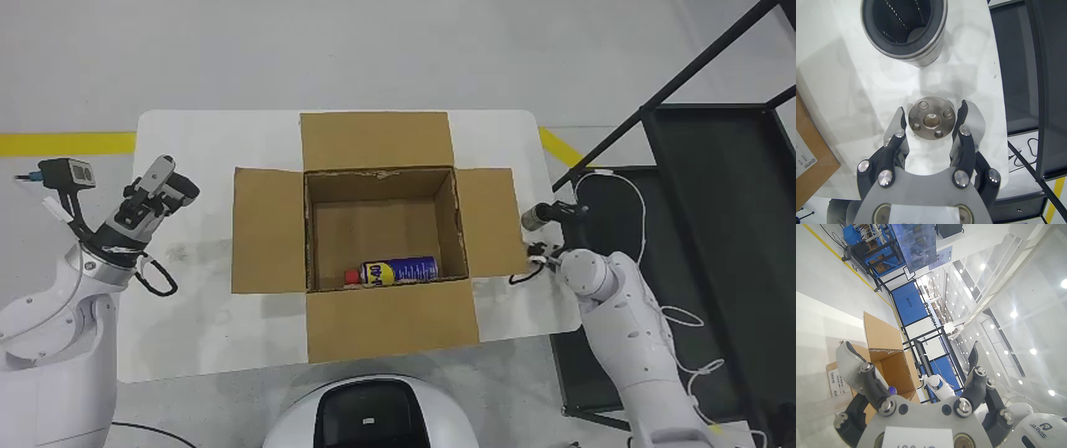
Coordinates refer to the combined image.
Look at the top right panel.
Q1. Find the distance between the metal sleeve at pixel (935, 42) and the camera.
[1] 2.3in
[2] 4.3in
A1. 1

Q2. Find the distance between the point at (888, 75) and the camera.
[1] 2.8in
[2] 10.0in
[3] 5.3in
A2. 3

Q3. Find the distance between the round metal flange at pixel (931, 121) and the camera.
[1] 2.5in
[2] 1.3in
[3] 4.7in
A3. 3

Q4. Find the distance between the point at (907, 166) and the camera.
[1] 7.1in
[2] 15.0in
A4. 1

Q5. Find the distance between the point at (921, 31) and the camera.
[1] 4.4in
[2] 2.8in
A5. 1

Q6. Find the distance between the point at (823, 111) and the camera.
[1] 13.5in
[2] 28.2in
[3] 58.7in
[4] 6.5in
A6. 4

